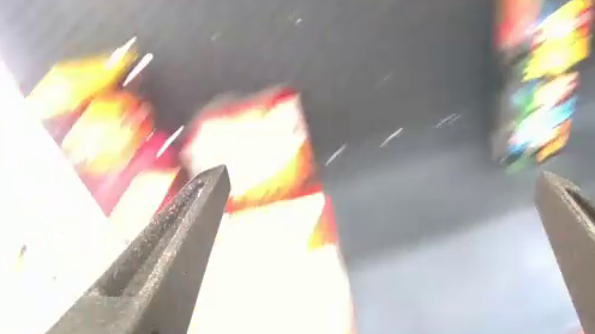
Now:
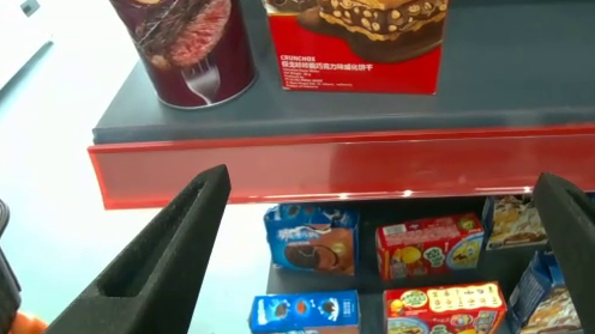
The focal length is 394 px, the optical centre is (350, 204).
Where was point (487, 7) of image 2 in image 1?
[370, 273]
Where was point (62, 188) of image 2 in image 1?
out of view
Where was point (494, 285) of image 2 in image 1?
out of view
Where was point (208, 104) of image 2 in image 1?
out of view
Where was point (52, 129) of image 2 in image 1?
out of view
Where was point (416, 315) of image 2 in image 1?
out of view
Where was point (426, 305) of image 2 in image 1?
out of view
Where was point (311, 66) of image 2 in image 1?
out of view
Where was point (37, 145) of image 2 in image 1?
out of view
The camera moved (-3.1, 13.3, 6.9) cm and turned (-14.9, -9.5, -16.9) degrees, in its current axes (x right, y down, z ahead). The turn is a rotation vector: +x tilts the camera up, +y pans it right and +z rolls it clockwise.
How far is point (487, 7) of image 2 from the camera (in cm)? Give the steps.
In image 1: (370, 273)
Lens distortion: small
Without the rotation = (370, 273) rotated by (14.9, 9.5, 16.9) degrees = (429, 184)
Disparity in y = 184 − 7 = 177 px
Pixels from centre = 184 − 204 = -20 px
Depth = (focal length × move down − pixels from centre × move ahead) ÷ disparity = (394 × 13.3 − (-20) × 6.9) ÷ 177 = (5240.2 − (-138)) ÷ 177 = 5378.2 ÷ 177 = 30.4 cm
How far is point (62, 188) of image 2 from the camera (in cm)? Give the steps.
In image 1: out of view, so can't triangulate
Estimated depth ≈ 151.3 cm
